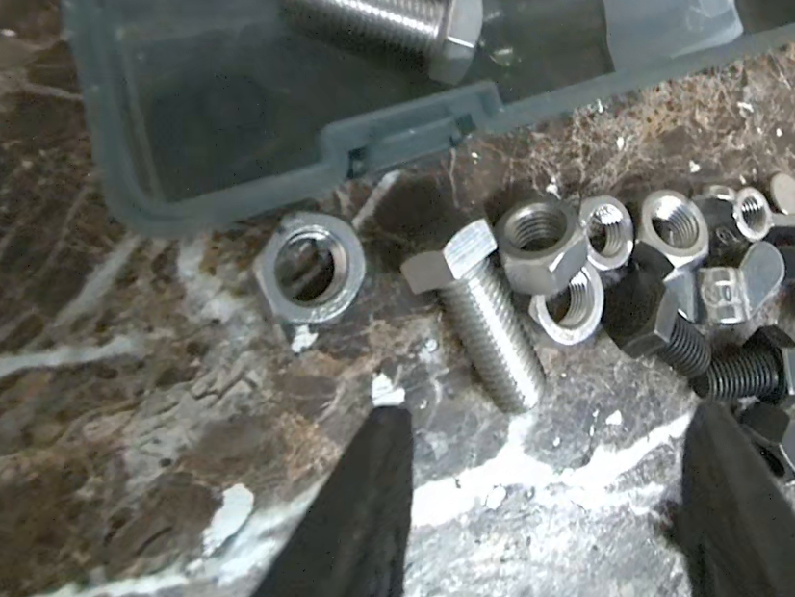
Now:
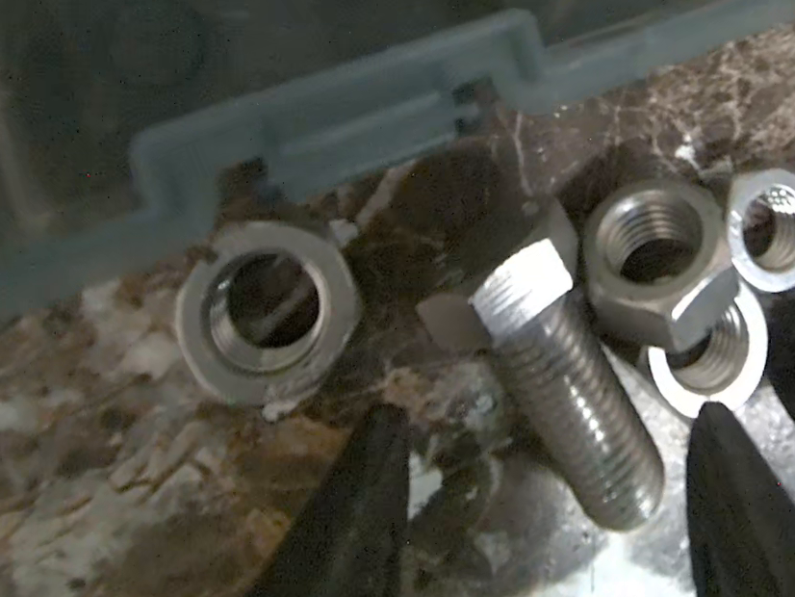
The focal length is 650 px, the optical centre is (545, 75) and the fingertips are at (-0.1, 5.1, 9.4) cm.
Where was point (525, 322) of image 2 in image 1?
[472, 265]
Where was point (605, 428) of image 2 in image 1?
[513, 343]
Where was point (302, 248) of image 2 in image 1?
[334, 229]
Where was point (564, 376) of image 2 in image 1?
[490, 306]
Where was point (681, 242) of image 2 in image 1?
[553, 237]
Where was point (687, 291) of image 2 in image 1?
[559, 252]
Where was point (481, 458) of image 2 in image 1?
[429, 381]
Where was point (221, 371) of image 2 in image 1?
[286, 302]
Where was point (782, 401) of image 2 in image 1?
[612, 339]
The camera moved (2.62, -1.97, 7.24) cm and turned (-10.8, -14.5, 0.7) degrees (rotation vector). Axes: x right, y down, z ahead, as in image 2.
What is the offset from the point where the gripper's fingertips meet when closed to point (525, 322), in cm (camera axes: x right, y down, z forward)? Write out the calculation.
Same point in image 1: (472, 265)
Lens distortion: small
With the camera's turn undone = (472, 265) rotated by (10.8, 14.5, -0.7) degrees = (639, 137)
Disparity in y = 137 − 322 = -185 px
Pixels from centre = 137 − 75 = 62 px
Depth = (focal length × move down − pixels from centre × move ahead) ÷ disparity = (650 × (-1.97) − 62 × 7.24) ÷ (-185) = (-1280.5 − 448.88) ÷ (-185) = -1729.38 ÷ (-185) = 9.3 cm
Right of the camera ≈ -0.3 cm
Down from the camera ≈ 3.3 cm
Offset = (right, down, depth) − fingertips = (-0.3, 3.3, 9.3) − (-0.1, 5.1, 9.4) = (-0.2, -1.8, -0.1) cm
If I closed now, would that point be between the fingertips? maybe
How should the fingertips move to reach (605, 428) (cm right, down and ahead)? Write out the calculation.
Same point in image 1: (513, 343)
Lens distortion: small
With the camera's turn undone = (513, 343) rotated by (10.8, 14.5, -0.7) degrees = (679, 211)
Disparity in y = 211 − 428 = -217 px
Pixels from centre = 211 − 75 = 136 px
Depth = (focal length × move down − pixels from centre × move ahead) ÷ disparity = (650 × (-1.97) − 136 × 7.24) ÷ (-217) = (-1280.5 − 984.64) ÷ (-217) = -2265.14 ÷ (-217) = 10.4 cm
Right of the camera ≈ 1.0 cm
Down from the camera ≈ 5.3 cm
Offset = (right, down, depth) − fingertips = (1.0, 5.3, 10.4) − (-0.1, 5.1, 9.4) = (1.1, 0.2, 1.0) cm
If I closed now, would that point be between the fingertips? maybe
